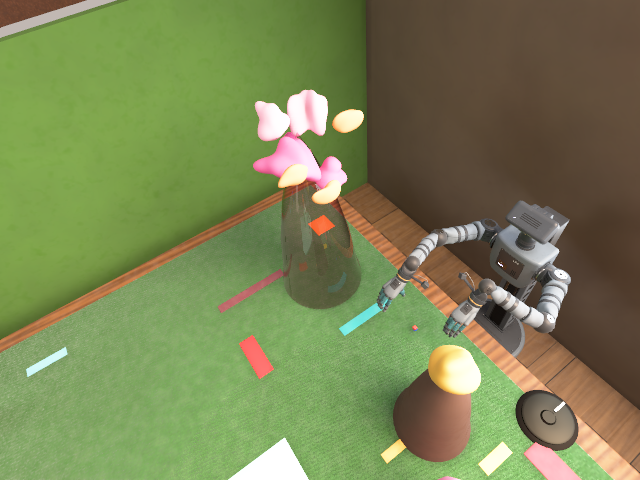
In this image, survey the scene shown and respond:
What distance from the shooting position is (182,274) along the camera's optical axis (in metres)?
2.279

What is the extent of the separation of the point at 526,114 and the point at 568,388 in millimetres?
1663

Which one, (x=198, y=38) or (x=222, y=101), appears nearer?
(x=198, y=38)

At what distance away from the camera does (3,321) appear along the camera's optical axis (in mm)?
2424

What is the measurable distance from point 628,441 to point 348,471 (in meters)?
1.722

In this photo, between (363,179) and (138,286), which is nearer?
(138,286)

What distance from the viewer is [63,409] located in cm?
184.8

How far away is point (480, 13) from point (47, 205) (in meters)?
2.445

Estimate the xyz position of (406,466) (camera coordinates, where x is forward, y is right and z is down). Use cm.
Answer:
(156.0, 34.6, 90.6)

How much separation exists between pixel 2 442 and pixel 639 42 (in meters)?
3.090

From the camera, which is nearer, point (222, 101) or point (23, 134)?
point (23, 134)

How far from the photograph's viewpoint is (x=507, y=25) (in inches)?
69.90

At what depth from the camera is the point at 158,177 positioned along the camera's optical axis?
2416 mm

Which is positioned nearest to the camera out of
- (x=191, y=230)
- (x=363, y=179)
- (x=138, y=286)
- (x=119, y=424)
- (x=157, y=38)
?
(x=119, y=424)

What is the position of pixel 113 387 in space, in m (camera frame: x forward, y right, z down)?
(1.891, -1.001, 0.715)

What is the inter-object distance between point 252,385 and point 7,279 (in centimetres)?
163.2

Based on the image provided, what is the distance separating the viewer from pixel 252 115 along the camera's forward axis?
99.31 inches

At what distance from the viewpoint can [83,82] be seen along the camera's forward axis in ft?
6.161

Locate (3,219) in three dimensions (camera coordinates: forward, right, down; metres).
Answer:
(2.056, -1.669, -0.108)

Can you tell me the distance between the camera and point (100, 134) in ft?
6.785

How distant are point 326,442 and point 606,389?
1.838 metres

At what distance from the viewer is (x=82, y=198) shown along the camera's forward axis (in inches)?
87.65

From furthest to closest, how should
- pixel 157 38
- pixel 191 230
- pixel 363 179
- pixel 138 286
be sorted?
1. pixel 363 179
2. pixel 191 230
3. pixel 138 286
4. pixel 157 38
